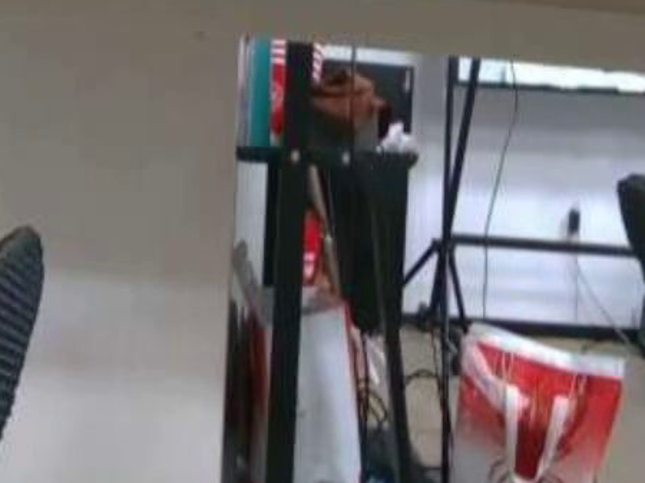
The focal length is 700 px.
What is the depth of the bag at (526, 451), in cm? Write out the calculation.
Actual size ≈ 26.6 cm
Edges: (454, 444), (602, 459)
Size in pixels = sqrt((602 - 454)^2 + (459 - 444)^2) = 149 px
Depth = focal length * actual size / size in pixels = 700 * 26.6 / 149 = 125.0 cm
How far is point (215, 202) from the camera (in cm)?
85.6
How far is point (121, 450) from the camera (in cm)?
86.5
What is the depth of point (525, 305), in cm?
293.0
